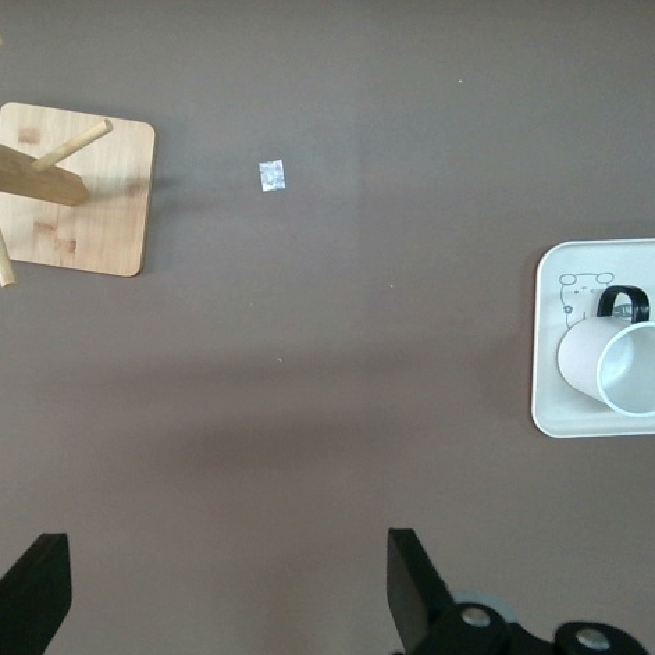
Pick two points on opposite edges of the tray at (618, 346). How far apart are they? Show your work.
Physical size ~ 21.8 cm
Endpoints: (618, 241), (618, 434)
Size in the image = 434 - 241 = 193 px
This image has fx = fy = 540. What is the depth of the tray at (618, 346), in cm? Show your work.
Distance from the camera = focal length * physical size / size in the image = 540 * 21.8 / 193 = 61.0 cm
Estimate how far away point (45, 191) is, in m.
0.466
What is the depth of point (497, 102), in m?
0.556
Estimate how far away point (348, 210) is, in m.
0.572
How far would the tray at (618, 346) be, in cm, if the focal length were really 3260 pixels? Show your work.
Distance from the camera = focal length * physical size / size in the image = 3260 * 21.8 / 193 = 368.2 cm
